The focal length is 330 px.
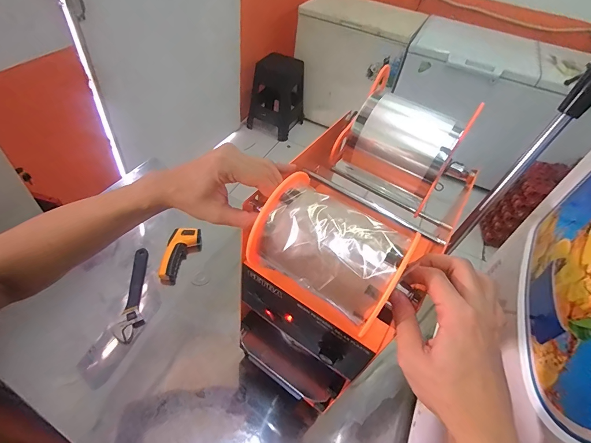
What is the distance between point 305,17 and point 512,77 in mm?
1347

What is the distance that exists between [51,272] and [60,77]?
1.264 meters

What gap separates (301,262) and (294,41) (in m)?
2.399

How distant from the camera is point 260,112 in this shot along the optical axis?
260.2 cm

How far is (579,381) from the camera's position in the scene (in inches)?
11.51

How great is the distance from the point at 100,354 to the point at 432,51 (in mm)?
2264

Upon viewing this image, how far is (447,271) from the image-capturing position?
298 mm

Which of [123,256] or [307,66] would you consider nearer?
[123,256]

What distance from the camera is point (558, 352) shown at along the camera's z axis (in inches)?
13.00

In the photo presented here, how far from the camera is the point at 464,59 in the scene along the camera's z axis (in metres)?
1.990

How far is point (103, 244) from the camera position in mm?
381

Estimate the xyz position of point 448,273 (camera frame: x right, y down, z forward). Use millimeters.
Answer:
(134, 45, 297)

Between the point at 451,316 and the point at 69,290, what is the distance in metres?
0.816

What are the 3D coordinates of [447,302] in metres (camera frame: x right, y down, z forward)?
(0.119, 0.064, 0.266)

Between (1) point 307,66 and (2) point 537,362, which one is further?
(1) point 307,66

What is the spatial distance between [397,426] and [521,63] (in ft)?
6.886

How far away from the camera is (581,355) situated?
0.299m

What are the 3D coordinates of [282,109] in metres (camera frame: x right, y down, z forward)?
(-0.109, -0.895, 2.595)

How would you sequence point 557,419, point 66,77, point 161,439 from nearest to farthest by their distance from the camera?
point 557,419, point 161,439, point 66,77

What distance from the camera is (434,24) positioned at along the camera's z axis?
2.024 m

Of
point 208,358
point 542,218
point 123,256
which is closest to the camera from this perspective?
point 542,218

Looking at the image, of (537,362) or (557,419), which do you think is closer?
(557,419)

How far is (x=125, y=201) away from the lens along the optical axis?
353mm
